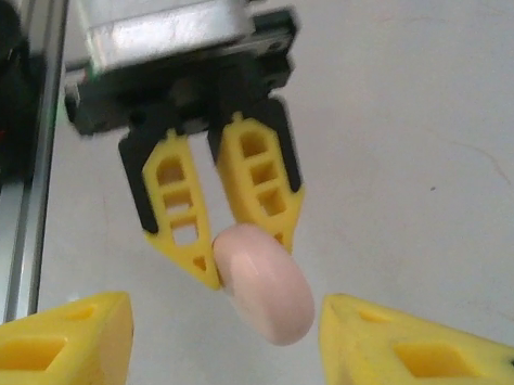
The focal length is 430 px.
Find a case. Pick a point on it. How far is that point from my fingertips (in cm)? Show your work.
Where the fingertips would meet: pixel (226, 313), depth ≈ 9.4 cm
Case: pixel (262, 282), depth ≈ 14.3 cm
Ahead = object depth - fingertip depth = 14.3 - 9.4 = 4.9 cm
Right of the fingertips ≈ 1.3 cm
Down from the fingertips ≈ 0.8 cm
Distance = sqrt(ahead^2 + right^2 + down^2) = sqrt(4.9^2 + 1.3^2 + 0.8^2) = 5.1 cm
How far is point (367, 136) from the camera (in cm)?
41.3
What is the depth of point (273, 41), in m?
0.17
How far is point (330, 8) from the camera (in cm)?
55.1
